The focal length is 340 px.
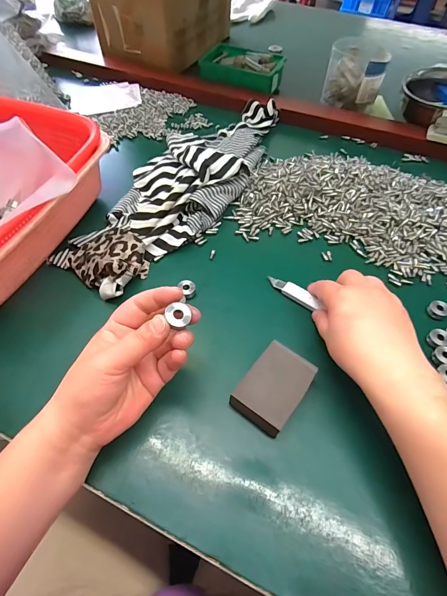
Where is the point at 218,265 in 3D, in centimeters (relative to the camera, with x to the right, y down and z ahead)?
(-0.6, -3.9, 40.9)

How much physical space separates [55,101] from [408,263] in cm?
55.8

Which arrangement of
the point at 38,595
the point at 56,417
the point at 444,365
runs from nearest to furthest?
the point at 56,417 < the point at 444,365 < the point at 38,595

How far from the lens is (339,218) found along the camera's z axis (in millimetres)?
444

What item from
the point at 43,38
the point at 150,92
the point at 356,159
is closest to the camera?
the point at 356,159

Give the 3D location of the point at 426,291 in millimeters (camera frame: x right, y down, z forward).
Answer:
(235, -7, 391)

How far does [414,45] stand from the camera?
79.1cm

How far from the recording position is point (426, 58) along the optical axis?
779 mm

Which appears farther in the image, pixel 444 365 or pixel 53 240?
pixel 53 240

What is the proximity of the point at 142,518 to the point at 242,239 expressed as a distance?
311mm

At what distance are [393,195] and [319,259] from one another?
0.157 metres

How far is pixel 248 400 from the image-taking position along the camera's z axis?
0.950 feet

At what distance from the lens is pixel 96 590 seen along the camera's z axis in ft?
1.247

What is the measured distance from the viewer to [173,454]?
28.3cm

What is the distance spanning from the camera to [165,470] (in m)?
0.276

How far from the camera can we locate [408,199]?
0.458 meters

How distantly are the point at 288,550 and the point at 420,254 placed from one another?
352mm

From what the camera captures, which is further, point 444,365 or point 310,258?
point 310,258

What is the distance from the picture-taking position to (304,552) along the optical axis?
0.247m

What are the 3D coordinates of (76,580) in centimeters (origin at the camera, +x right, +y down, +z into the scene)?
(-16.6, 31.8, 38.1)

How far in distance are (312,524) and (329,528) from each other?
1.3cm

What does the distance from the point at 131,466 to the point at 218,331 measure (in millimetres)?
149
